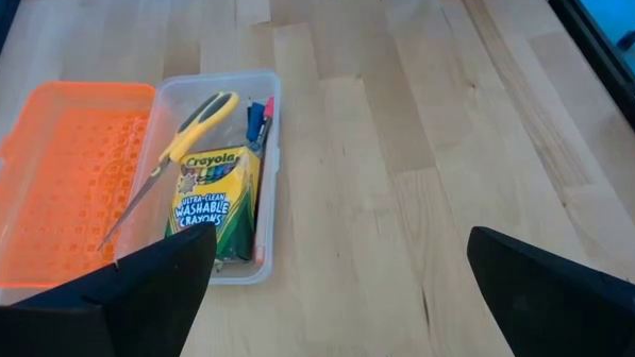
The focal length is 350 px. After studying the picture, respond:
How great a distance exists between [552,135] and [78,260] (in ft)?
1.524

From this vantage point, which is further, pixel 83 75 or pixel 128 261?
pixel 83 75

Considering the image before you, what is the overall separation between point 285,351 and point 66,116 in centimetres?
35.4

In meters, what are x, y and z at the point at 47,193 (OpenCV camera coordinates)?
(-0.279, 0.016, 0.347)

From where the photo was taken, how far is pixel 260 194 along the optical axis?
12.32 inches

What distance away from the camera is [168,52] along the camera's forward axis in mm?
438

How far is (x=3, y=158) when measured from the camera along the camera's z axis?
0.332m

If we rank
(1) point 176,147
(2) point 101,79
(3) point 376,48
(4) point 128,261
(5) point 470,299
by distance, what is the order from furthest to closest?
1. (2) point 101,79
2. (3) point 376,48
3. (1) point 176,147
4. (5) point 470,299
5. (4) point 128,261

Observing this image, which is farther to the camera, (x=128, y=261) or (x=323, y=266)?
(x=323, y=266)

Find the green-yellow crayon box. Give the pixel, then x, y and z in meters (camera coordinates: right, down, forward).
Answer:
(214, 200), at (-0.087, 0.018, 0.289)

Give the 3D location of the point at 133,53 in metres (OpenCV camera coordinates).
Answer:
(-0.241, -0.163, 0.444)

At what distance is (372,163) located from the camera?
337mm

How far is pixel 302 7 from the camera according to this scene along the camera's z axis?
1.474ft

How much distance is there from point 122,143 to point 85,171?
4.7 centimetres

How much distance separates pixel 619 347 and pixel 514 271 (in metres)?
0.027

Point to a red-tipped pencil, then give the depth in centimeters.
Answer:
(268,107), 35.4 centimeters

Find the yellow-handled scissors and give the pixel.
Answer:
[186,131]

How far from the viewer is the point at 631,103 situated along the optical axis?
0.329 meters

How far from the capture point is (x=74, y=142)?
373mm

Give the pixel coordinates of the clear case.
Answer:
[214, 177]

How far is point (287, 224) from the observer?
31.7 cm
